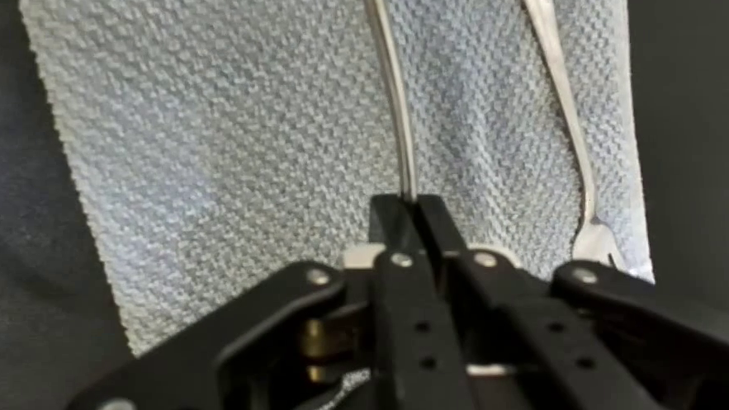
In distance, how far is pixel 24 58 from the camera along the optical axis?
0.526 ft

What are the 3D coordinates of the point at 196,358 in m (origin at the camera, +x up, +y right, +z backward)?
(-0.025, -0.027, -0.095)

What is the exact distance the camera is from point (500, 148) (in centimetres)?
22.8

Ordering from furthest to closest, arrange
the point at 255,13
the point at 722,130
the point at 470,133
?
the point at 722,130
the point at 470,133
the point at 255,13

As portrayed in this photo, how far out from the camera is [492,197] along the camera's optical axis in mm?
228

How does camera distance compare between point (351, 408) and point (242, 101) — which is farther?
point (242, 101)

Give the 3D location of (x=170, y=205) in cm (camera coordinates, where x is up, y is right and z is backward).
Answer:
(0.0, -5.7, -17.4)

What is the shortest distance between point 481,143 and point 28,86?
14.9 centimetres

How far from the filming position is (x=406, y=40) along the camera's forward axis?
201mm

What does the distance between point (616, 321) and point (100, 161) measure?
133 mm

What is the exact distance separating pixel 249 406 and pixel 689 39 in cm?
25.3

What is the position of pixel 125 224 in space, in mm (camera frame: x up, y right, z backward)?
(-6, -69, -169)

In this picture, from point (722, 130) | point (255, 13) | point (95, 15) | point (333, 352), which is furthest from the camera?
point (722, 130)

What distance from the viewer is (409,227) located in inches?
5.87

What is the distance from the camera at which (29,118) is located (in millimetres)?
163

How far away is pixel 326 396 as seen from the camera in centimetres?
12.4

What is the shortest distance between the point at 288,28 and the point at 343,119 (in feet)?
0.111

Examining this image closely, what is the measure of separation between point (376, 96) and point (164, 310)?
96mm

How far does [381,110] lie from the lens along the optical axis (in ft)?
0.661

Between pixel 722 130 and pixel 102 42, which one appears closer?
pixel 102 42

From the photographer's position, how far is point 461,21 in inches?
8.25

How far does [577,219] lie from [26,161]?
0.657ft
